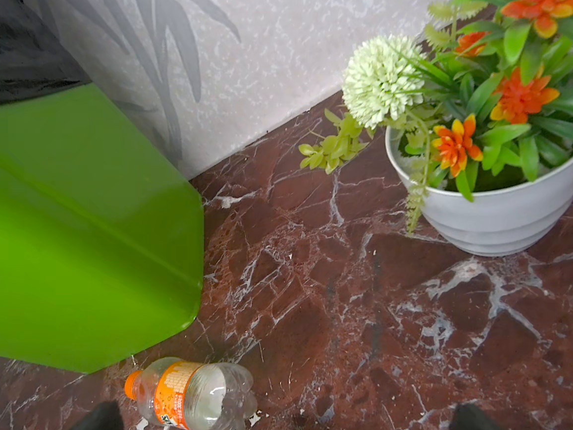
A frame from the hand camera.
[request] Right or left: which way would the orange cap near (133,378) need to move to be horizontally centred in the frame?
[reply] Right
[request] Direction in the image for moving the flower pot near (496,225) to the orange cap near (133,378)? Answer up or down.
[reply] Down
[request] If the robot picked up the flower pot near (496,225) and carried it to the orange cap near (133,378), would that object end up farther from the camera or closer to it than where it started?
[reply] Farther
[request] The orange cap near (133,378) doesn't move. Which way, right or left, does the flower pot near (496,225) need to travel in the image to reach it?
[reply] Left
